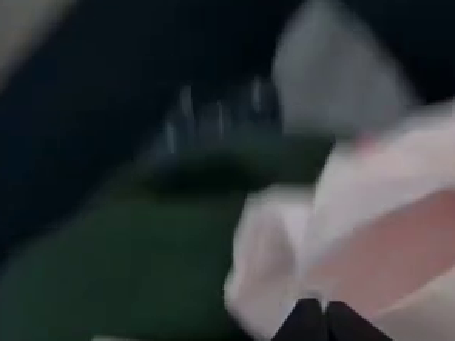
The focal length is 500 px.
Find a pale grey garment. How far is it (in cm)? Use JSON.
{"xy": [346, 90], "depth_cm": 31.1}
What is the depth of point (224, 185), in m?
0.237
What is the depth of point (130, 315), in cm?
20.6
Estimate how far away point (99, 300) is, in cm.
20.9
